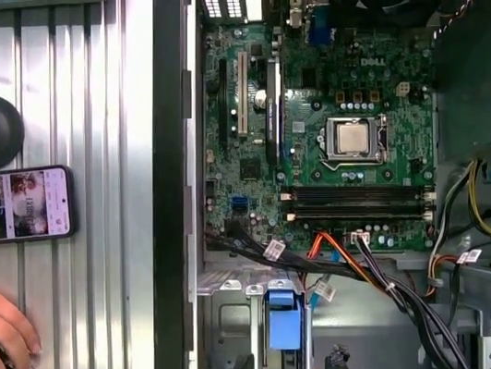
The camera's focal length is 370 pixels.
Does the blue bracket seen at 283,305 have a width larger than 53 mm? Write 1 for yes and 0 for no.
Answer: 0
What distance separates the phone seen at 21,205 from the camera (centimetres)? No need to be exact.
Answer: The camera is 40 cm from the phone seen at 21,205.
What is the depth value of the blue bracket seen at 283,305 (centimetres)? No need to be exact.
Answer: Roughly 25 cm from the viewpoint.
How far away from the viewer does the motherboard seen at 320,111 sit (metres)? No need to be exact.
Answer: 0.39 m.
